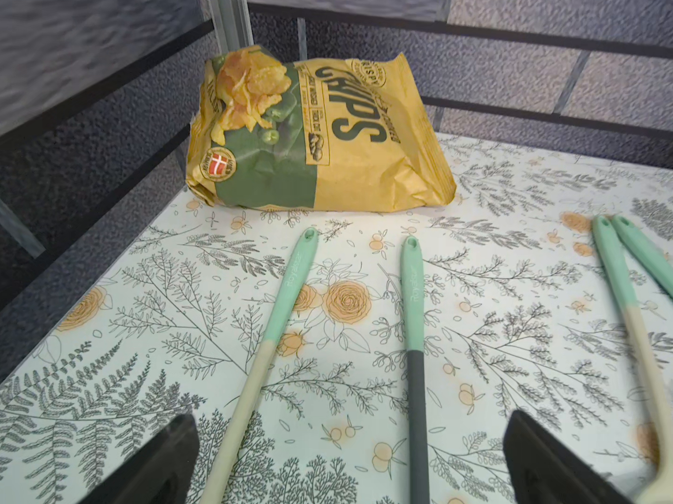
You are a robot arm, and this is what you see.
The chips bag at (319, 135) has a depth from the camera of 27.9 cm.
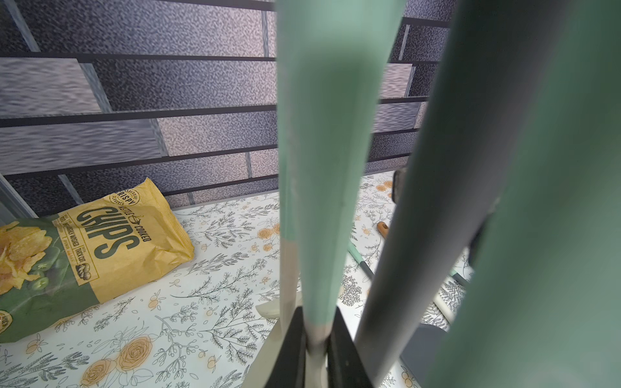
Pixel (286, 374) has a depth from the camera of 6.2 cm.
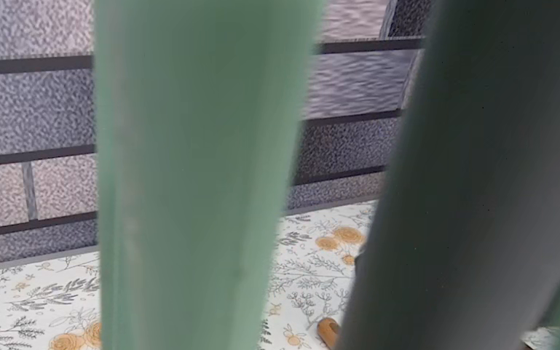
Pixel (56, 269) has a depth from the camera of 50.9 cm.
